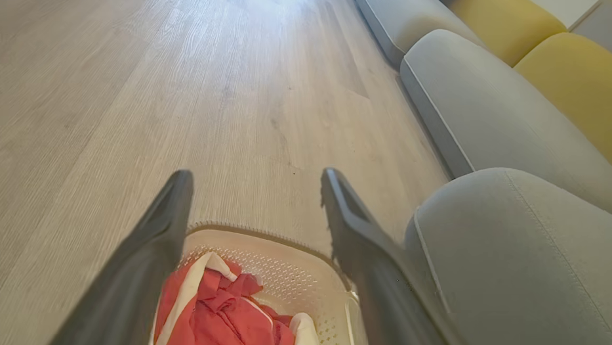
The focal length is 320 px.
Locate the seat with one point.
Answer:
(537,282)

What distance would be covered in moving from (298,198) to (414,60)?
1251 millimetres

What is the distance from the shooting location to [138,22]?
940 millimetres

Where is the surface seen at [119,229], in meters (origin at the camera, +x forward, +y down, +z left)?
(0.544, 0.102, 0.333)

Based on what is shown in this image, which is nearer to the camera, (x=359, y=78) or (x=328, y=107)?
(x=328, y=107)

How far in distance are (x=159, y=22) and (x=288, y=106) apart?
0.535m

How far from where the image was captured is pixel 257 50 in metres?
1.231

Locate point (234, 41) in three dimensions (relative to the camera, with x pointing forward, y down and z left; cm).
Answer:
(118.9, -51.5, 28.2)

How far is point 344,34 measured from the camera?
1.924m

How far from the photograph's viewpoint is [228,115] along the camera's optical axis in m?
0.889

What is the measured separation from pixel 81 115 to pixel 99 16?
442 mm

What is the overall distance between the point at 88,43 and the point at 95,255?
0.610m

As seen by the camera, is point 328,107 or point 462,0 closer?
point 328,107

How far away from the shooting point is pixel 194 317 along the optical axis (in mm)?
482

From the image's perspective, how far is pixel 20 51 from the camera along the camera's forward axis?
2.098ft

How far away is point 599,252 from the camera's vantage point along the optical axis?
0.583m

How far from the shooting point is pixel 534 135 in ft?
3.621

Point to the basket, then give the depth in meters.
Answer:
(301,282), 0.579 meters

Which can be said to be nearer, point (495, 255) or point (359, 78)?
point (495, 255)

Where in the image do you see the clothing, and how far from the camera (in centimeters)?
[229,340], 46.9 centimeters
